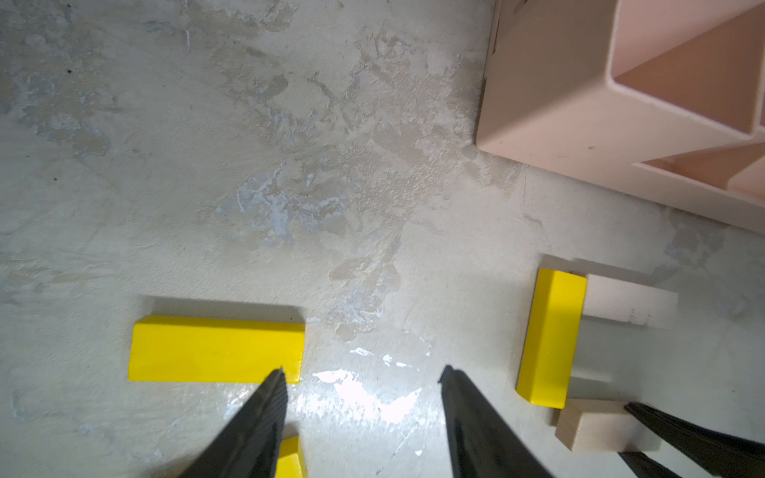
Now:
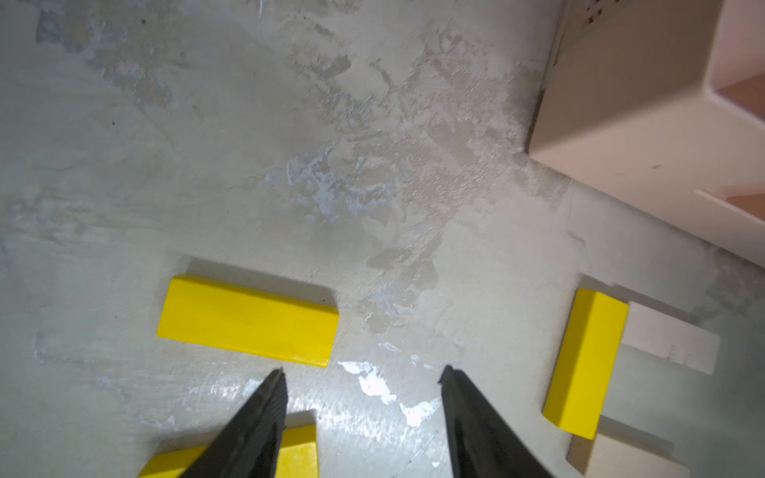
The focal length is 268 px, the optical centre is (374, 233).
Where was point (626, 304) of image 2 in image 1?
[584, 277]
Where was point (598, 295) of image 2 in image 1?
[556, 273]
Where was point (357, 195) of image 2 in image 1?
[311, 212]
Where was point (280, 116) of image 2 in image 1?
[223, 146]
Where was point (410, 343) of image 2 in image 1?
[381, 345]
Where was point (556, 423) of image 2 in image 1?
[527, 398]
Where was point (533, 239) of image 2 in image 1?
[491, 228]
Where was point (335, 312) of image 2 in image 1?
[303, 328]
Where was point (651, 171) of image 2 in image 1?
[588, 152]
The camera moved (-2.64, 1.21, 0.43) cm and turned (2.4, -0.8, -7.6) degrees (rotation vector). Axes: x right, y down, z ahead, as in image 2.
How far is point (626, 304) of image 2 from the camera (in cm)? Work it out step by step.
Match in image 1: (584, 277)
Lens distortion: small
Without the rotation = (584, 277) rotated by (-2.4, 0.8, 7.6) degrees = (584, 317)
Disparity in x = 584 - 626 = -42 px
Pixels from centre = 584 - 374 = 210 px
Depth = (focal length * move right - pixels from centre * move ahead) / disparity = (268 * (-2.64) - 210 * 0.43) / (-42) = (-707.52 - 90.3) / (-42) = -797.82 / (-42) = 19.0 cm
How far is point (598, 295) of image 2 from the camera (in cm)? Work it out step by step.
Match in image 1: (556, 273)
Lens distortion: small
Without the rotation = (556, 273) rotated by (-2.4, 0.8, 7.6) degrees = (555, 309)
Disparity in x = 555 - 598 = -43 px
Pixels from centre = 555 - 374 = 181 px
Depth = (focal length * move right - pixels from centre * move ahead) / disparity = (268 * (-2.64) - 181 * 0.43) / (-43) = (-707.52 - 77.83) / (-43) = -785.35 / (-43) = 18.3 cm
